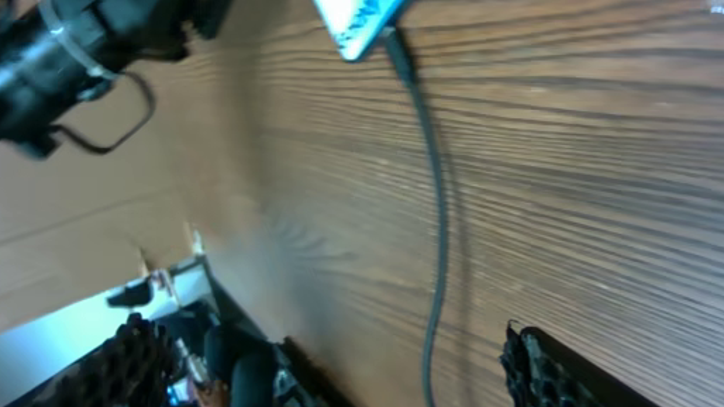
the depth at point <630, 102>?
=> The camera is 13.6 centimeters from point <630, 102>.
I want to know how far point <430, 376> is from the camera.
=> Close to 30.1 centimeters.
Tell me the distance between point <550, 404> and point <430, 218>.
=> It's about 15.6 centimeters.
For this image, determine the depth of point <181, 93>.
=> I'd say 52.7 centimeters.
So is point <472, 82> further from the camera than 10 centimeters, would you say?
=> yep
From this vantage point, how far off is point <158, 393>?
=> Somewhere near 8.6 centimeters.
please estimate depth for point <430, 218>
=> About 23.6 centimeters.
